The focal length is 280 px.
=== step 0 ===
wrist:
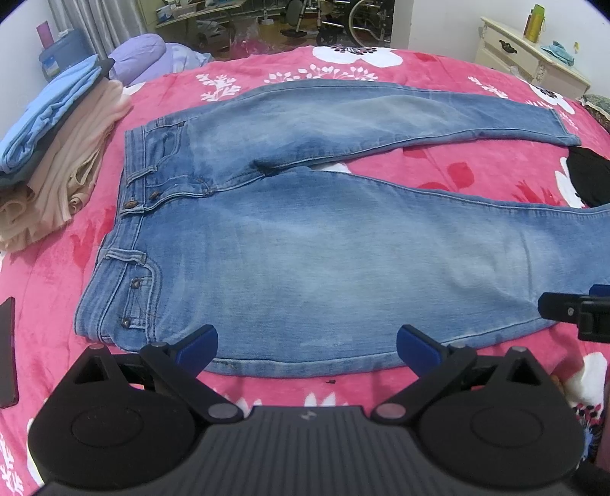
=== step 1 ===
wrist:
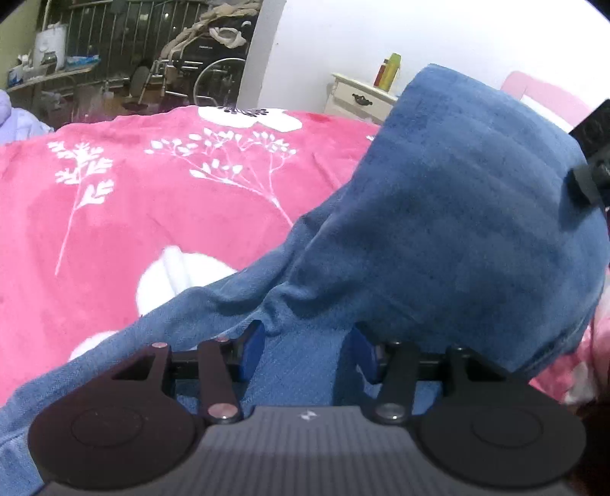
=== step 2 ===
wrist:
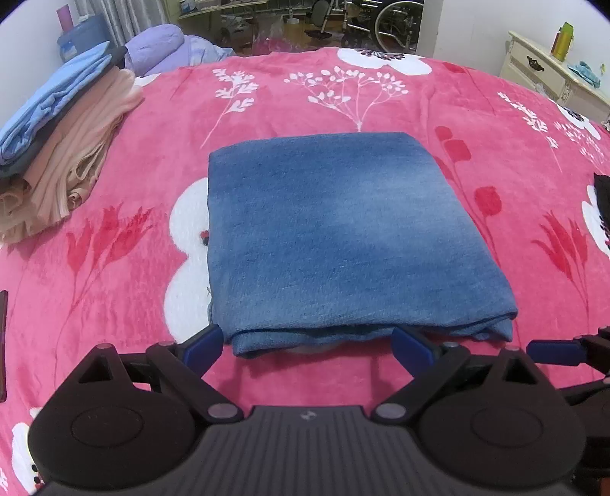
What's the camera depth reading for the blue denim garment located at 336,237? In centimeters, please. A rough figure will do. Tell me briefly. 19 cm, roughly.
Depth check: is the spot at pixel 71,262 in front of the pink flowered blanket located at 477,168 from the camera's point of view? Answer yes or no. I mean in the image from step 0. Yes
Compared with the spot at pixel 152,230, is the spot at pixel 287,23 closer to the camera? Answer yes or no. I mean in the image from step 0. No
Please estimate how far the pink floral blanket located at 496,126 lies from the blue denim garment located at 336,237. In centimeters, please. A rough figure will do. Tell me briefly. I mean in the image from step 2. roughly 41 cm
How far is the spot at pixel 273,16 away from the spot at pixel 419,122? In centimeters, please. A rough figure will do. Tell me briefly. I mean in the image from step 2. About 186 cm, straight-line.
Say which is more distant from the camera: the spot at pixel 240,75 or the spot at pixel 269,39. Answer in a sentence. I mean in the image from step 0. The spot at pixel 269,39 is deeper.
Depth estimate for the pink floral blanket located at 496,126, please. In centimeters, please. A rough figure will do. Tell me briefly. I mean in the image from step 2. Approximately 37 cm.
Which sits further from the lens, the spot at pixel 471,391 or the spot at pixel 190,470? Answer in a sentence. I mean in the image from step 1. That would be the spot at pixel 471,391.
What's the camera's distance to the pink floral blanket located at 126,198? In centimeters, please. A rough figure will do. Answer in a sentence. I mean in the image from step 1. I'd estimate 22 cm.
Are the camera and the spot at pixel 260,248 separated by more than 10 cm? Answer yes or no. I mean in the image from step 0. Yes
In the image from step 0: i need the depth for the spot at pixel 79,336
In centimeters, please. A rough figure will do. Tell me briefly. 23 cm from the camera.
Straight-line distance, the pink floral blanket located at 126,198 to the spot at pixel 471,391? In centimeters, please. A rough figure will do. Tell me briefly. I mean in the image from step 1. Straight line: 29 cm.
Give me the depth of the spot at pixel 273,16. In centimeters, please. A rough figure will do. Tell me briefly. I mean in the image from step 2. Close to 141 cm.
